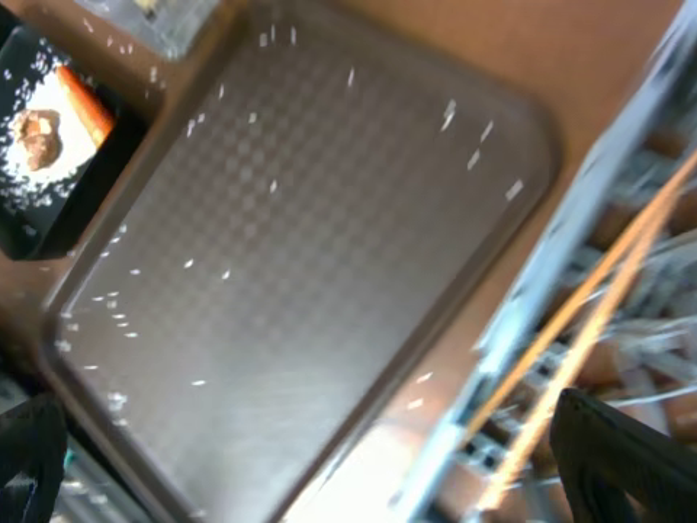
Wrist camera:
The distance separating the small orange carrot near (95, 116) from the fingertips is forty-four centimetres.
